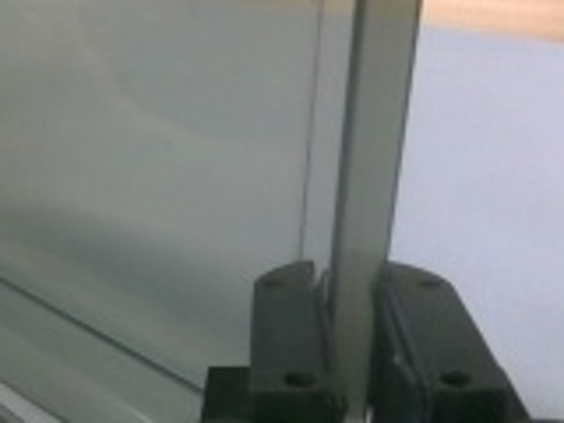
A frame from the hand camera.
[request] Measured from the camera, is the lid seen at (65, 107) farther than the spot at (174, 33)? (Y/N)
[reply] Y
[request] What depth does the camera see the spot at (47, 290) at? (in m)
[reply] 0.171
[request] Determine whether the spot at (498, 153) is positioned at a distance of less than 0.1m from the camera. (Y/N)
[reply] N
